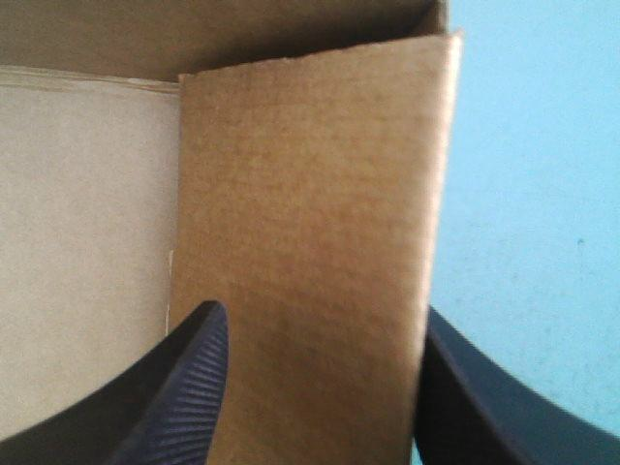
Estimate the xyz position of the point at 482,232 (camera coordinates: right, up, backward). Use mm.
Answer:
(77, -10, -214)

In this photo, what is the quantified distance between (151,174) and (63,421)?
5.62 inches

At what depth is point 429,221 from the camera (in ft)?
0.303

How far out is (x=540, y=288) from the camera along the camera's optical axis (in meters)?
0.216

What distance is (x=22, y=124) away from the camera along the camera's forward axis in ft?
0.642

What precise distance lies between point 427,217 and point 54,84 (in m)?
0.171

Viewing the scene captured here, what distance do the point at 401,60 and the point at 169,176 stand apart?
132 millimetres

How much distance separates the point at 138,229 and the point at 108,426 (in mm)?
141

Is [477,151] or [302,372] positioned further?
[477,151]

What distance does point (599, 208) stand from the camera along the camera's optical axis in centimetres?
21.8

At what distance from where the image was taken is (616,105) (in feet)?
0.717

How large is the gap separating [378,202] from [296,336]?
43mm

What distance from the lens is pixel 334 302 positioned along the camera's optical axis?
11.1 centimetres

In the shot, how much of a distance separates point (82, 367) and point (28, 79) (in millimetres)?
119

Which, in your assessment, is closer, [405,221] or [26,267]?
[405,221]

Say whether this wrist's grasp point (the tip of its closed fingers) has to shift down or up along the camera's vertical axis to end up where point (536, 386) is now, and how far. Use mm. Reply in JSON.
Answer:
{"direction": "down", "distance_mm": 47}

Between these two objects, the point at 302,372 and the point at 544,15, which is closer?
the point at 302,372

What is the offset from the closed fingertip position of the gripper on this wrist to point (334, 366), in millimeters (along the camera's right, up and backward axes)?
(5, -4, 10)

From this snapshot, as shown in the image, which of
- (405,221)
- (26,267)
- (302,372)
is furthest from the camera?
(26,267)

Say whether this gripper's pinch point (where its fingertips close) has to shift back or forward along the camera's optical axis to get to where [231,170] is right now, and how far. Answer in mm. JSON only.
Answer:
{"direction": "forward", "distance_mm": 24}

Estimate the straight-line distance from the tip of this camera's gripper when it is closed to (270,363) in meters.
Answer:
0.017

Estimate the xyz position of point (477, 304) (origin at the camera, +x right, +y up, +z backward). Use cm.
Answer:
(7.5, -4.2, -21.4)

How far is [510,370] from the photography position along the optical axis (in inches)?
8.48

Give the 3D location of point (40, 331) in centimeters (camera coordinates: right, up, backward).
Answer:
(-10.9, -5.0, -19.7)

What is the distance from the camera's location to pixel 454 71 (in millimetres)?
89

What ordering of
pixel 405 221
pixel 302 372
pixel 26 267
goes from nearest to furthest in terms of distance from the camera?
pixel 405 221 < pixel 302 372 < pixel 26 267

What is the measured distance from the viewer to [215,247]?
155 mm
